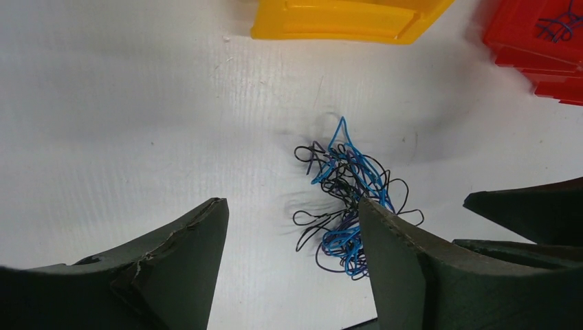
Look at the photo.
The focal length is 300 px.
| farther one between the spot at <327, 135> and the spot at <398, 315> | the spot at <327, 135> |
| the spot at <27, 200> vs the spot at <544, 126> closest | the spot at <27, 200> |
| camera range to the spot at <120, 186> | 19.3 centimetres |
